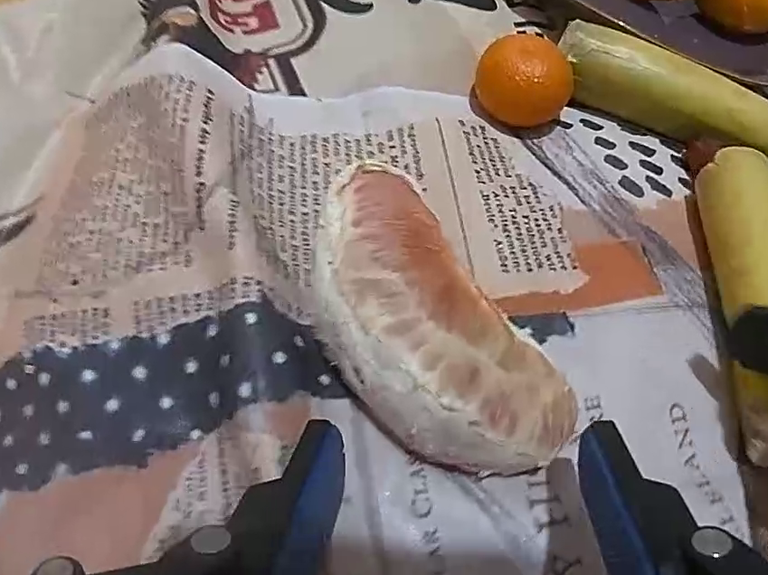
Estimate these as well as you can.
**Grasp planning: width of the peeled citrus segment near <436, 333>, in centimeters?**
About 3.8 cm.

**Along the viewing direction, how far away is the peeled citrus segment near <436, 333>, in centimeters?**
12.2 cm from the camera.

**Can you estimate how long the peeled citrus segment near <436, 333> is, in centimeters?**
Looks like 7.9 cm.

